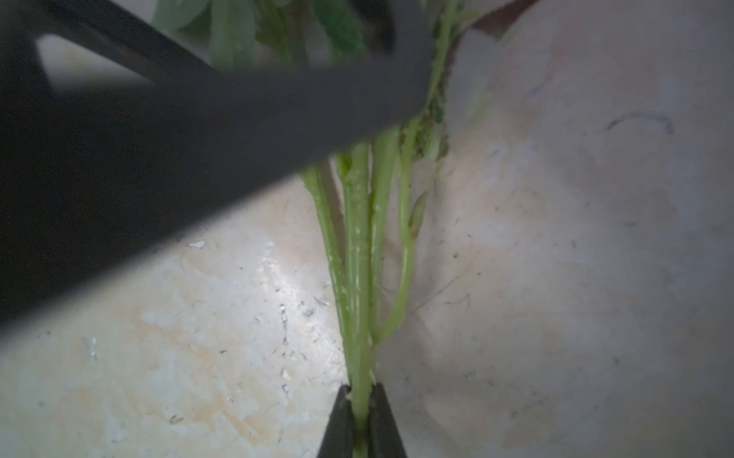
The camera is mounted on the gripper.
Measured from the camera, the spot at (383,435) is 7cm away.
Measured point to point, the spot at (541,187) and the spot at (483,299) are 4cm apart.
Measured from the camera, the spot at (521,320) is 9cm away.
